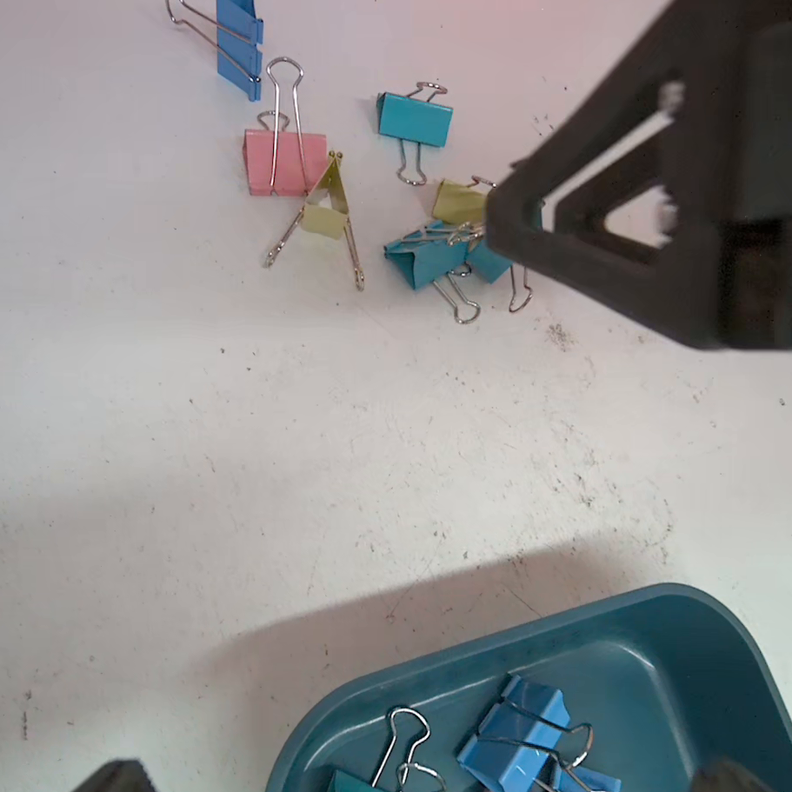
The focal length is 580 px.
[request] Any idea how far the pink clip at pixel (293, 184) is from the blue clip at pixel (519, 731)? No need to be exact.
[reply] Roughly 33 centimetres
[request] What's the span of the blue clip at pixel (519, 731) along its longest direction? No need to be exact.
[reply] Roughly 6 centimetres
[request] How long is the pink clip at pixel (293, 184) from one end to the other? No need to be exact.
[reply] Roughly 5 centimetres
